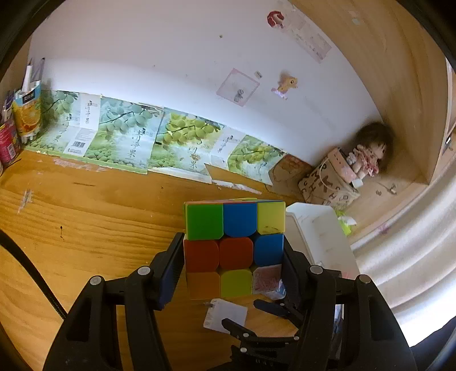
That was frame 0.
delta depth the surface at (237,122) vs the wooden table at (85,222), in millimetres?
188
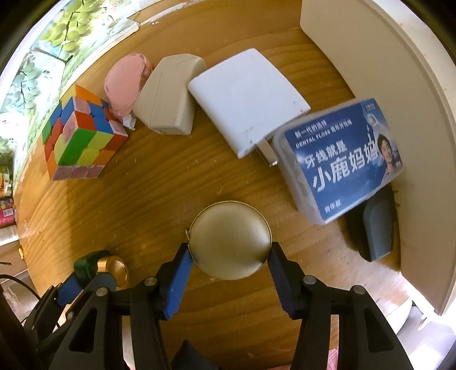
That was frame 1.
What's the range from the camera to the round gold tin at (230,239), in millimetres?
103
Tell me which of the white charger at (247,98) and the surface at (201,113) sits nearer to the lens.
white charger at (247,98)
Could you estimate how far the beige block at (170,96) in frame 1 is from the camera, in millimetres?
98
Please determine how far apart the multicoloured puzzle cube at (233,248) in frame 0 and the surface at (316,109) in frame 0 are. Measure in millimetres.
457
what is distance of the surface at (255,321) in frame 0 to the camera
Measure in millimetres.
253
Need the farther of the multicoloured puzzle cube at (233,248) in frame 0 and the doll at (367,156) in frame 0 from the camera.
doll
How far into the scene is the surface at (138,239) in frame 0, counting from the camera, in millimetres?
250
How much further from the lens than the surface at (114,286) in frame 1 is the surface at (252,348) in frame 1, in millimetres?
30
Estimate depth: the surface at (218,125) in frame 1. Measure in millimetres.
97
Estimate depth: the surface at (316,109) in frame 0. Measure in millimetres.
390
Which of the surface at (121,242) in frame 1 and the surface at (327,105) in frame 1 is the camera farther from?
surface at (121,242) in frame 1
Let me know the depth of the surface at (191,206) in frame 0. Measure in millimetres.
82
